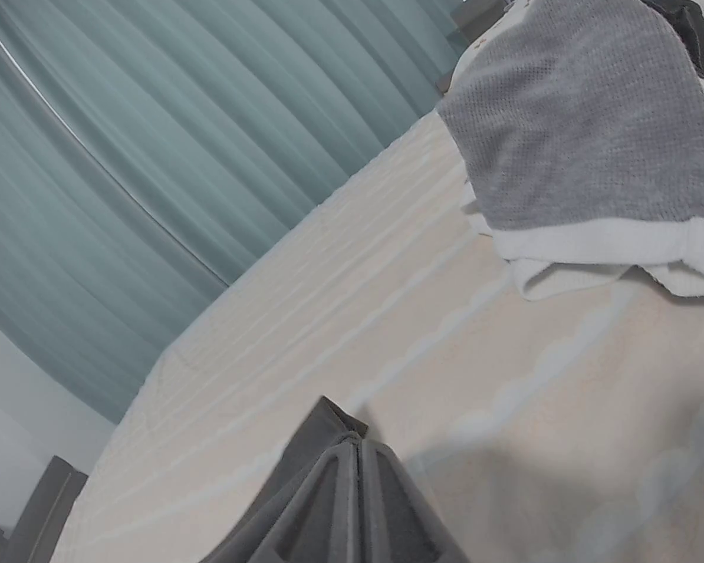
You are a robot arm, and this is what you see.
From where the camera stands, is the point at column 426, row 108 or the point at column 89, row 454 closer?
the point at column 426, row 108
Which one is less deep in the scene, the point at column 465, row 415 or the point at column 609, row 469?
the point at column 609, row 469
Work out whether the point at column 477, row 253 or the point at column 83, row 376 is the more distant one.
the point at column 83, row 376
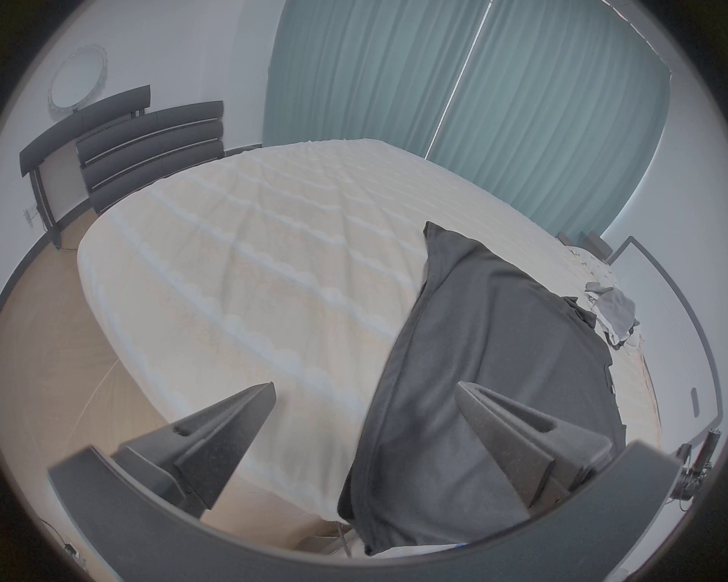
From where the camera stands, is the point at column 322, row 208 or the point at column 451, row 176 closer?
the point at column 322, row 208
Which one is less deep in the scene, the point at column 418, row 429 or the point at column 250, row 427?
the point at column 250, row 427
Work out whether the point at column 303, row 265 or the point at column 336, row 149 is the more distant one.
the point at column 336, row 149
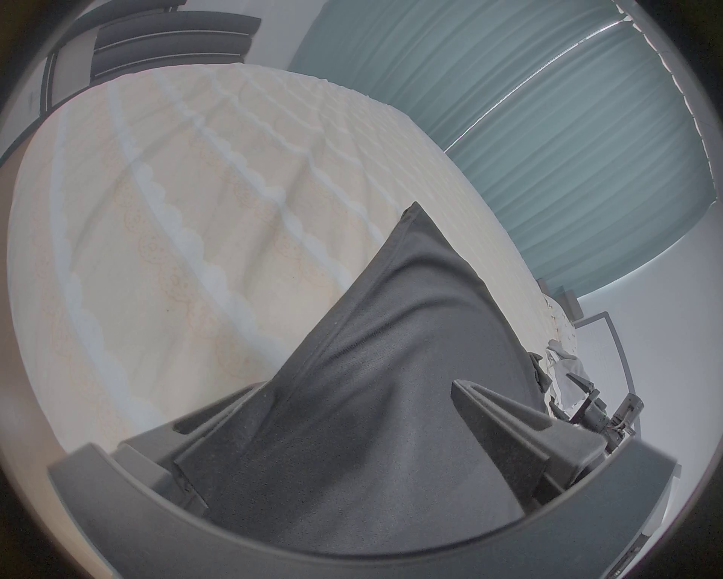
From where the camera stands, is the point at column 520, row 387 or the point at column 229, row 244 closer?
the point at column 229, row 244
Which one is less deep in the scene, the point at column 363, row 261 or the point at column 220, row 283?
the point at column 220, row 283
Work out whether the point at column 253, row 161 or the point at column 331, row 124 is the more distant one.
the point at column 331, row 124
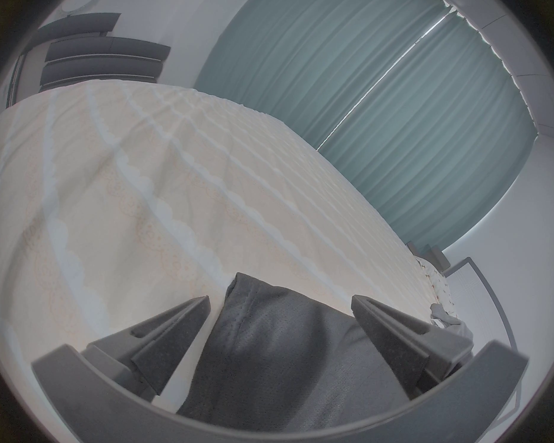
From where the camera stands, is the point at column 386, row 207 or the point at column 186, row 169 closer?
the point at column 186, row 169
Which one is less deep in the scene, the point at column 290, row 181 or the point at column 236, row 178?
the point at column 236, row 178
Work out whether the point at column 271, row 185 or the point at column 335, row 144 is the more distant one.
the point at column 335, row 144
